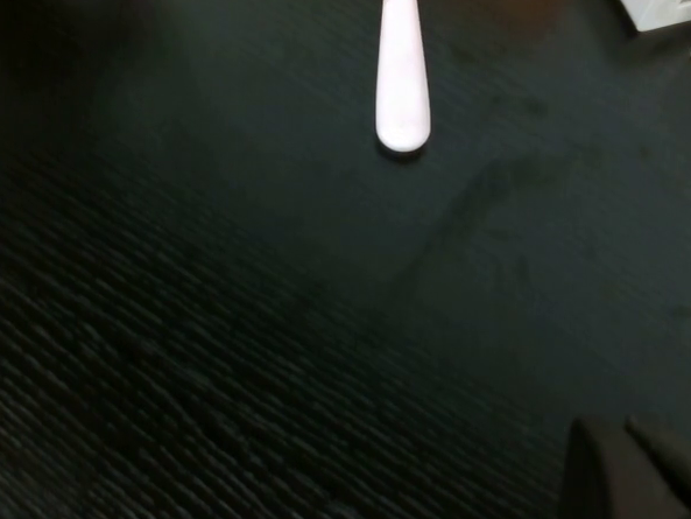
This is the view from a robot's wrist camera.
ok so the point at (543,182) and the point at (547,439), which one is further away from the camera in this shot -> the point at (543,182)
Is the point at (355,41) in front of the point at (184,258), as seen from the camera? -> no
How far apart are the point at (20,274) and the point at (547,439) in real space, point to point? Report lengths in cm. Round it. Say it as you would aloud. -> twenty centimetres
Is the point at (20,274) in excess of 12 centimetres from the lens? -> yes
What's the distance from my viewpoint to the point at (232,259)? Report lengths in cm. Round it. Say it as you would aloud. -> twenty-seven centimetres
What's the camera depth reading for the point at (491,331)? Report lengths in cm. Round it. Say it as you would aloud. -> twenty-six centimetres
